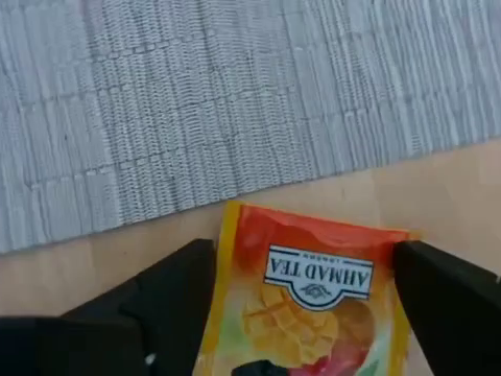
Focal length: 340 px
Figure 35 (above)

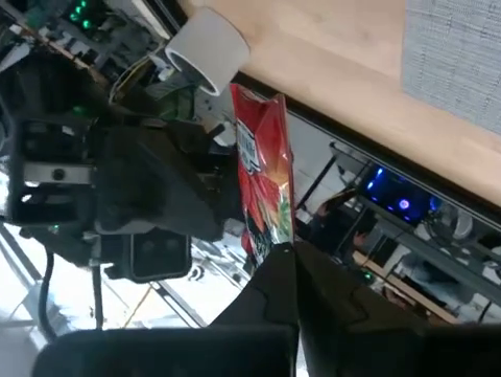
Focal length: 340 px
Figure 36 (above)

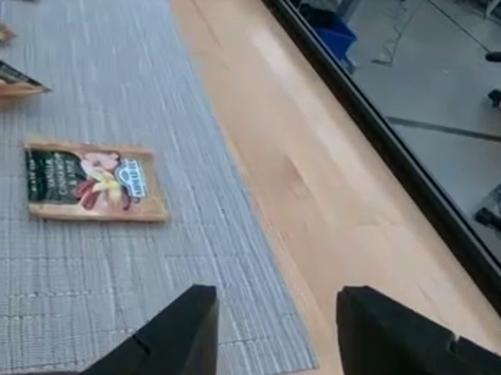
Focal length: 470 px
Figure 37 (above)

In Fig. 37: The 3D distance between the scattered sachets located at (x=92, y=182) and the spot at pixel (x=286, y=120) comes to 8.2 inches.
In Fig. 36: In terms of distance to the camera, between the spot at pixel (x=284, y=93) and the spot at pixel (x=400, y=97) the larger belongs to the spot at pixel (x=284, y=93).
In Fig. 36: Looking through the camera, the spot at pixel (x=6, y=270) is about 151.1 inches away.
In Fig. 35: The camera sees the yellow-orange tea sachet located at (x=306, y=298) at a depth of 3.9 inches.
